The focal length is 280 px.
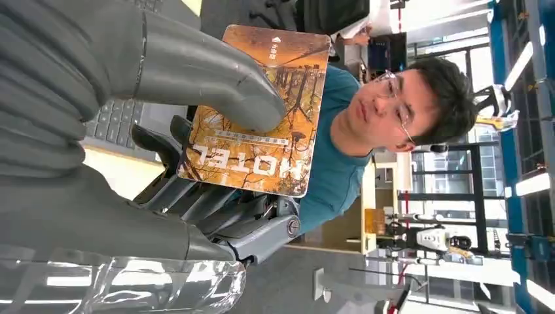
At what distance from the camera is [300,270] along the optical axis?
10.059 feet

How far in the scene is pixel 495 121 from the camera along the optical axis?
5.503 ft

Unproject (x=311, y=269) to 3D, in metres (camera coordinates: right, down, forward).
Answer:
(0.400, 1.309, 3.352)

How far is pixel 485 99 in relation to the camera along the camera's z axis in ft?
5.928

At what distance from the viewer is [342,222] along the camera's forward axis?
2.700 meters

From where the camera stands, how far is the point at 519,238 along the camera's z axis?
3416mm

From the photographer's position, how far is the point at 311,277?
3340 millimetres

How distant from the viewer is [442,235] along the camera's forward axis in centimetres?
382.0

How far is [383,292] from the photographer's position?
3061 millimetres

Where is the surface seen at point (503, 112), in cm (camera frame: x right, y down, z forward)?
(137.2, -28.7, 170.2)

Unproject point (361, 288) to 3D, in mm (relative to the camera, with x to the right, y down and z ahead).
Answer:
(942, 1459, 3177)

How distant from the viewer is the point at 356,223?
259.9 centimetres
